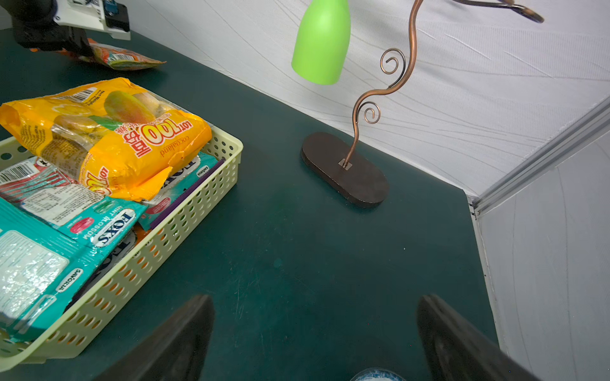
Q1. The basket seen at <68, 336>: lateral and vertical shift needed to align the TCP?
A: left by 22.7 cm, up by 11.8 cm
B: right by 22.7 cm, down by 11.8 cm
C: right by 22.7 cm, up by 11.8 cm
D: left by 22.7 cm, down by 11.8 cm
A1. D: left by 22.7 cm, down by 11.8 cm

Q2. Give me the side offset to the yellow candy bag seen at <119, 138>, measured from the fingertips.
A: left by 22.1 cm
B: right by 22.1 cm
A2. A: left by 22.1 cm

Q3. which way to nudge the arm for the teal packet seen at <185, 177>, left or right
A: right
B: left
A3. B: left

Q4. fingertips to the yellow candy bag, forward component along the approach axis only?
A: 2.5 cm
B: 17.4 cm
C: 4.7 cm
D: 9.1 cm
A4. B: 17.4 cm

Q5. Along the tool's pointing axis, how far past the tip is the teal packet seen at <185, 177>?
A: 13.0 cm
B: 39.4 cm
C: 22.6 cm
A5. C: 22.6 cm

